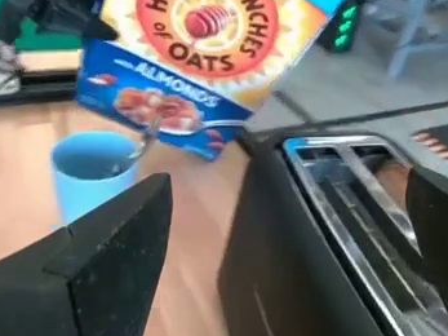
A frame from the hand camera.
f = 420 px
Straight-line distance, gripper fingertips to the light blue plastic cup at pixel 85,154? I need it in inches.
13.2 inches.
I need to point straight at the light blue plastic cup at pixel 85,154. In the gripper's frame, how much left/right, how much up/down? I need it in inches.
Left: 6.3 inches, down: 4.4 inches.
